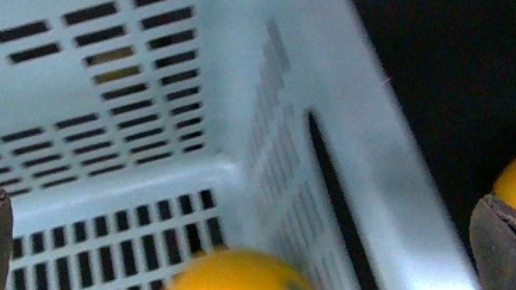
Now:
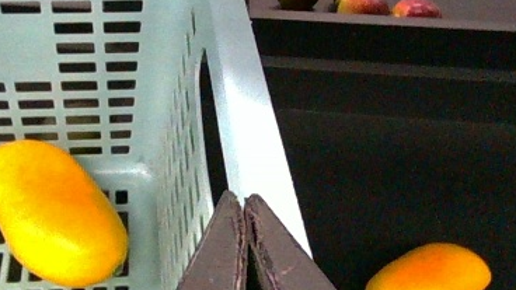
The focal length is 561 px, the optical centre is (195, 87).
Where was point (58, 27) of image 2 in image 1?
[89, 60]
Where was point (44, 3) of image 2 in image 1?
[64, 41]
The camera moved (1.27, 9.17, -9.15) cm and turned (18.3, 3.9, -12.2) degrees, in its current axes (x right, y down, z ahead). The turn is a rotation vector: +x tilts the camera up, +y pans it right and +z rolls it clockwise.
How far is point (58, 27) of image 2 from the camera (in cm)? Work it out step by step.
Match in image 1: (89, 60)
Lens distortion: small
Corrected for the turn = (89, 60) rotated by (-18.3, -3.9, 12.2) degrees = (34, 215)
Shift in y = 215 - 27 = 188 px
Pixels from centre = 215 - 87 = 128 px
Depth = (focal length × move down - pixels from centre × move ahead) / shift = (561 × 9.17 - 128 × (-9.15)) / 188 = (5144.37 - (-1171.2)) / 188 = 6315.57 / 188 = 33.6 cm
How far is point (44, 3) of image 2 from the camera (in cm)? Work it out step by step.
Match in image 1: (64, 41)
Lens distortion: small
Corrected for the turn = (64, 41) rotated by (-18.3, -3.9, 12.2) degrees = (14, 190)
Shift in y = 190 - 3 = 187 px
Pixels from centre = 190 - 87 = 103 px
Depth = (focal length × move down - pixels from centre × move ahead) / shift = (561 × 9.17 - 103 × (-9.15)) / 187 = (5144.37 - (-942.45)) / 187 = 6086.82 / 187 = 32.5 cm
